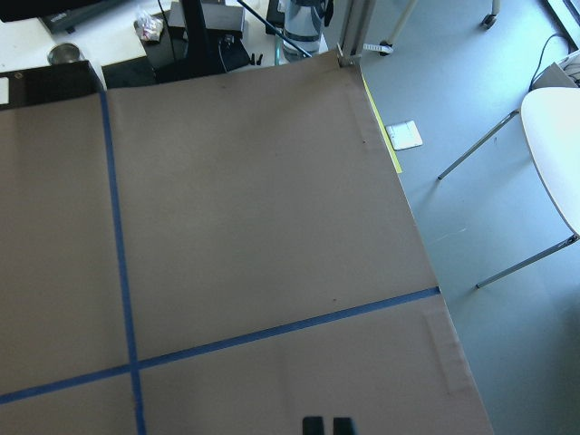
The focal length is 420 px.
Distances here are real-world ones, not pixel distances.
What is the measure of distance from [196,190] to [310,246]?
179 millimetres

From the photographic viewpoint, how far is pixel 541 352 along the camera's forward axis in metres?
1.364

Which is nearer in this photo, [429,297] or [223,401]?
[223,401]

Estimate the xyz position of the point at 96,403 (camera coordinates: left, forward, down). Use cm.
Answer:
(22.8, 48.9, 22.0)

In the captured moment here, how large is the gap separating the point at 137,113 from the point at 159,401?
40.4cm

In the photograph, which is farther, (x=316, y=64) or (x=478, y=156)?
(x=478, y=156)

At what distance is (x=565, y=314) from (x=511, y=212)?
0.385 m

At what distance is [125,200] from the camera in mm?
579

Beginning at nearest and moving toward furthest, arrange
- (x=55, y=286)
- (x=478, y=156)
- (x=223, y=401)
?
(x=223, y=401)
(x=55, y=286)
(x=478, y=156)

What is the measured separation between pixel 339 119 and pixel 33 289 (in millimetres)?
483

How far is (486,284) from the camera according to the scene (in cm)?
140.3

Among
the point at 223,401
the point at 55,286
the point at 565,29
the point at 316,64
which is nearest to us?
the point at 223,401

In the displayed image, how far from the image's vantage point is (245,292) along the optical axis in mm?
545

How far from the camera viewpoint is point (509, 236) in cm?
150.3

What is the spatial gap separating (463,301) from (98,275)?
1.221m

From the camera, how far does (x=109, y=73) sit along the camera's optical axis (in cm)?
75.4

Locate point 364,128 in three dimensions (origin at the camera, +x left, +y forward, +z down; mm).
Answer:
(-113, 643, -135)

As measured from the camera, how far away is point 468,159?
1.610 metres

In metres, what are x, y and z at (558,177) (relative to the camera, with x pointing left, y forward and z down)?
(-0.673, 1.052, -0.098)

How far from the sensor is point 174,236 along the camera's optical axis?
1.854 ft

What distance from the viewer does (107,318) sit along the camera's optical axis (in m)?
0.523

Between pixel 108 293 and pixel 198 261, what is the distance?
0.119 metres

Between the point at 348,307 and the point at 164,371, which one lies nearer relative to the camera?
the point at 164,371
